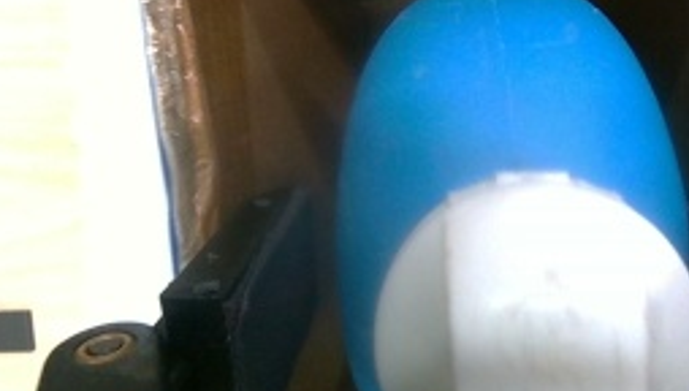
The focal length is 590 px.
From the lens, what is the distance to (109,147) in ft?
0.981

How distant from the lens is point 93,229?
31.4 cm

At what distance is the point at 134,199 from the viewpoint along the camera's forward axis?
0.979ft

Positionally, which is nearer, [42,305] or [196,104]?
[196,104]

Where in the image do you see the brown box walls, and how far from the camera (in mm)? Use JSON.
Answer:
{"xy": [191, 66], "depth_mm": 100}

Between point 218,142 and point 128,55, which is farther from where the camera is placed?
point 128,55

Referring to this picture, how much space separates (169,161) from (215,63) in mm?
20

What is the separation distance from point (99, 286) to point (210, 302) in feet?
0.881

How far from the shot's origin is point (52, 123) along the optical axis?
0.313m

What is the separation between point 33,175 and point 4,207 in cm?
2.4

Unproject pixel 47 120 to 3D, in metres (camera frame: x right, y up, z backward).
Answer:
(-0.145, 0.037, -0.313)

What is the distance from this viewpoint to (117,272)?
30.8 centimetres

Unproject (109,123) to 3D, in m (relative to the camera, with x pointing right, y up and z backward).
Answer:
(-0.110, 0.034, -0.297)

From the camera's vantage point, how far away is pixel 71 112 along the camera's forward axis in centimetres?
31.0

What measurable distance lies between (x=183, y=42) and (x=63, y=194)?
0.247m

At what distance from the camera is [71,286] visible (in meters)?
0.322

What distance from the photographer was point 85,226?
0.317 meters

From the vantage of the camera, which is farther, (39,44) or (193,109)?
(39,44)
